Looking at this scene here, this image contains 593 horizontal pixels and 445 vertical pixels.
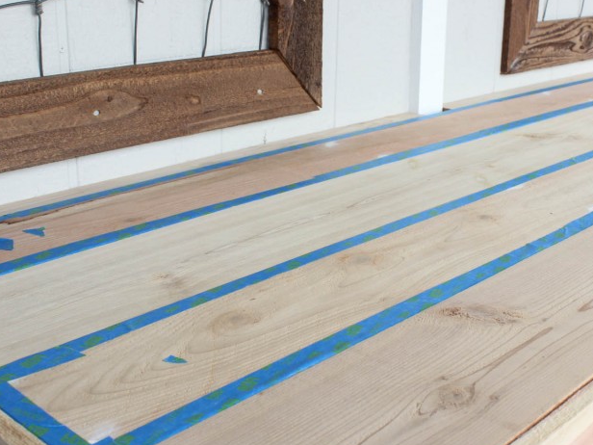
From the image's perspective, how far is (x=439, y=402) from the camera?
68 cm

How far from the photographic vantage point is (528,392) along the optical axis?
2.29ft

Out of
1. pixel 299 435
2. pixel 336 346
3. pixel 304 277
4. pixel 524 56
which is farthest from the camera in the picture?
pixel 524 56

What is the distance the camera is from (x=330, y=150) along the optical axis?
1.47 m

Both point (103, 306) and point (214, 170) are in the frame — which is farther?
point (214, 170)

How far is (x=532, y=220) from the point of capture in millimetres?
1105

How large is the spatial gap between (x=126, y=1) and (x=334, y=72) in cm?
48

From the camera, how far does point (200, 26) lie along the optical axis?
1.37 m

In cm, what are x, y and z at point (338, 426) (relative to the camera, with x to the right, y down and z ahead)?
(3, 16, 65)

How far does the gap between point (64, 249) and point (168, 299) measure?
0.66 ft

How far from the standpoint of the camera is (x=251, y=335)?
2.61 feet

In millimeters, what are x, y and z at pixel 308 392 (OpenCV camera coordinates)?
(10, 141, 699)

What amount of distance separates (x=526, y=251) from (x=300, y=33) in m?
0.68

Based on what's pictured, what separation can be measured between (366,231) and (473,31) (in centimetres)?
103

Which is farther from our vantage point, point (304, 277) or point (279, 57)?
point (279, 57)

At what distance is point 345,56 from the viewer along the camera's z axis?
1621 mm

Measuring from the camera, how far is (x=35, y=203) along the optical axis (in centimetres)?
119

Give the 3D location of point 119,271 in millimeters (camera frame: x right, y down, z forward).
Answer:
(-195, 54, 949)

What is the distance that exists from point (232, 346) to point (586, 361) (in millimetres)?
322

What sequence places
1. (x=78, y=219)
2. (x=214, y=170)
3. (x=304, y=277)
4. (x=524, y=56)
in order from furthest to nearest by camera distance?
(x=524, y=56) > (x=214, y=170) > (x=78, y=219) > (x=304, y=277)

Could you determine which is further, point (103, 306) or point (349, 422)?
point (103, 306)

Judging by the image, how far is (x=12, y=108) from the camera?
3.75 feet

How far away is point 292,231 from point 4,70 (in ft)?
1.47
